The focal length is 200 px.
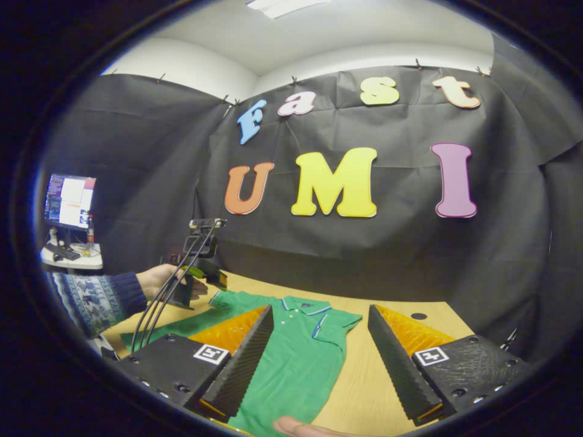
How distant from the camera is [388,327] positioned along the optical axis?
94mm

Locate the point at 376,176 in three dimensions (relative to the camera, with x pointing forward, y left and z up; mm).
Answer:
(657, -309, 182)

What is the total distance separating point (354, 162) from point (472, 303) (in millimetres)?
788

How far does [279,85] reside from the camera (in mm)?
1179

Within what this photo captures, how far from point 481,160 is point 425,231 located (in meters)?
0.39

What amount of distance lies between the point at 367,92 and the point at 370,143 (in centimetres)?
39.7

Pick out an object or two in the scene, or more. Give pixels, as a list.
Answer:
- patterned knit sleeve (94,301)

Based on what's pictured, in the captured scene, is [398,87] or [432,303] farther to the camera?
[398,87]

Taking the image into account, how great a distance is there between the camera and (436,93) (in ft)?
1.76

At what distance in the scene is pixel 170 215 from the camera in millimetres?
971

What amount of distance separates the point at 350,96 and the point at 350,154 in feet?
1.44

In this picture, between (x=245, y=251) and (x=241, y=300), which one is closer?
(x=241, y=300)

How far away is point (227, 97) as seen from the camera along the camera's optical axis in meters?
1.30

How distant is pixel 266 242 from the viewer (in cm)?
85.7

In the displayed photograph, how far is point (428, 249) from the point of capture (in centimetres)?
52.9

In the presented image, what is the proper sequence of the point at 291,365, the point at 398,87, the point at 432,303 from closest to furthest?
the point at 291,365 → the point at 432,303 → the point at 398,87

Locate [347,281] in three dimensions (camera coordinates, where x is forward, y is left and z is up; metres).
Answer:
(0.681, -0.205, -0.275)

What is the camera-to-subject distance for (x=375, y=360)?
0.28 m
